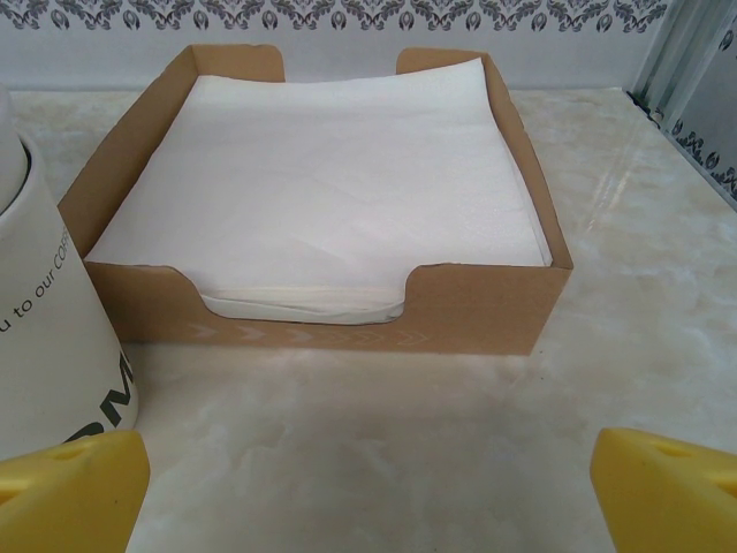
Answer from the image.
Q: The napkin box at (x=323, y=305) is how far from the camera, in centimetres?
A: 18.1 cm
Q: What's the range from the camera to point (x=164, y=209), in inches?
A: 8.4 in
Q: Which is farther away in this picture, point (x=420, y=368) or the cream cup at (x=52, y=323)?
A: point (x=420, y=368)
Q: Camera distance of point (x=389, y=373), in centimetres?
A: 20.0 cm
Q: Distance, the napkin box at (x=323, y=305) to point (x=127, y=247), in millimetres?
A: 90 mm
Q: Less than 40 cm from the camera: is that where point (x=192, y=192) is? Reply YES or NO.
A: YES
